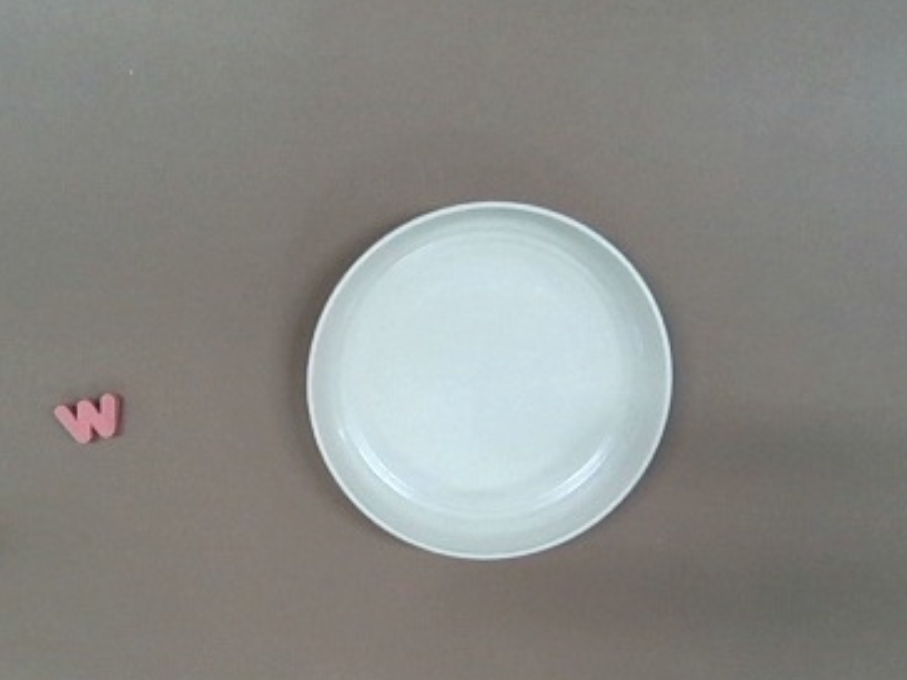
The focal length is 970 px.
width of the plate near (489, 359) - 198 millimetres
